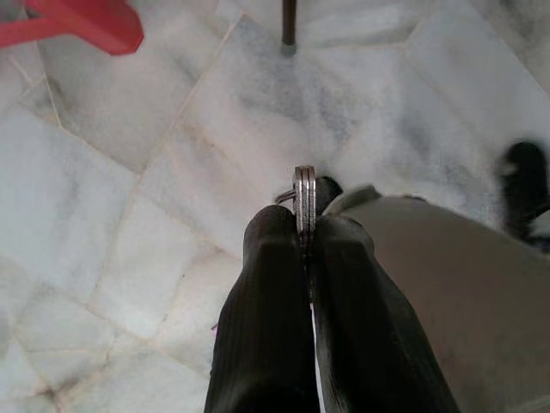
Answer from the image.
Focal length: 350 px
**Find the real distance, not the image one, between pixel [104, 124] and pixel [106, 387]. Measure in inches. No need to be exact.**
20 inches

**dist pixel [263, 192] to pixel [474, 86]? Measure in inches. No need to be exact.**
15 inches

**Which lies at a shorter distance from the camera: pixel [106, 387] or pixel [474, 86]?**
pixel [474, 86]

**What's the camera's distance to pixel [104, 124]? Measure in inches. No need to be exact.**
24 inches

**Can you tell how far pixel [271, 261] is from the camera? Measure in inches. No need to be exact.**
3 inches

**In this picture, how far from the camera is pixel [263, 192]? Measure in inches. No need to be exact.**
24 inches

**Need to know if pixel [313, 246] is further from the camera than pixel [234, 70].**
no

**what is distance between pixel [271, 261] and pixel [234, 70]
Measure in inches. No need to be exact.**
23 inches

